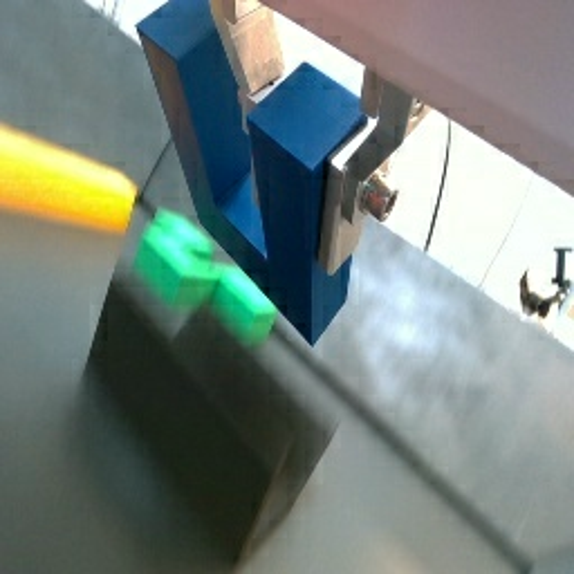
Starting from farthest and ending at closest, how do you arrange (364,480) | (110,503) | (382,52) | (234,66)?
(364,480), (110,503), (234,66), (382,52)

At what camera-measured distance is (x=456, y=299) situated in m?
0.413

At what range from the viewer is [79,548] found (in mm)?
125

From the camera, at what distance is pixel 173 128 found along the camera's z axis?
172 mm

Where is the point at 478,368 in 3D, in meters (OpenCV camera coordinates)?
(0.210, 0.063, 0.370)

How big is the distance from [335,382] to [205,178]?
0.807 ft

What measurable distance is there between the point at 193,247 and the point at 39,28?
0.899 ft

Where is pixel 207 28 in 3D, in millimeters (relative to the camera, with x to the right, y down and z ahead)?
(-30, -80, 143)

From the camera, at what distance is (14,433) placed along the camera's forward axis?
0.145 m

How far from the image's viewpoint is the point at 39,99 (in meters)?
0.399

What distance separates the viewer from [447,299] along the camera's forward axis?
0.414 meters

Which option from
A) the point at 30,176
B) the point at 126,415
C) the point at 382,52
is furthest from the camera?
the point at 30,176

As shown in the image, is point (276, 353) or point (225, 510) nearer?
point (225, 510)

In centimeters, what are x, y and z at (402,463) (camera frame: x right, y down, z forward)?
(11.3, 12.1, 32.4)

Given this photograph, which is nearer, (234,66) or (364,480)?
(234,66)

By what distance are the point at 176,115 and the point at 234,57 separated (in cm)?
5.4

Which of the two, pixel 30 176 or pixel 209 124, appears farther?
pixel 30 176

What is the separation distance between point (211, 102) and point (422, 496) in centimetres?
28.0

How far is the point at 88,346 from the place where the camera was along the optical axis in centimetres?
21.3

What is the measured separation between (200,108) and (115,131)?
401 mm

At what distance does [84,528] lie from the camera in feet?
0.430

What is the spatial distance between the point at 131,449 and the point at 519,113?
0.586 ft

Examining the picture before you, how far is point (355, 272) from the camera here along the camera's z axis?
1.438 feet
